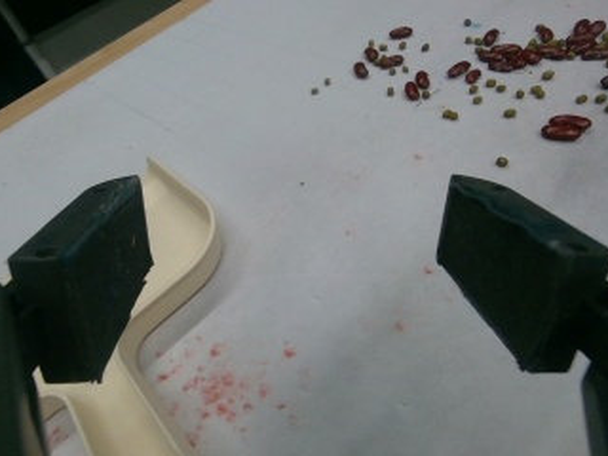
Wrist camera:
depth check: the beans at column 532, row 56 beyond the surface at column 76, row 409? Yes
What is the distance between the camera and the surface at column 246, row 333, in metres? 0.179 metres
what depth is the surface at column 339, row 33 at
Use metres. 0.329 metres
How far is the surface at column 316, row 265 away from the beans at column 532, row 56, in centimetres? 19.0 centimetres
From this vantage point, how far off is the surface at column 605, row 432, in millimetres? 69 millimetres
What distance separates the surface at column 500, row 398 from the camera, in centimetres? 14.7 centimetres
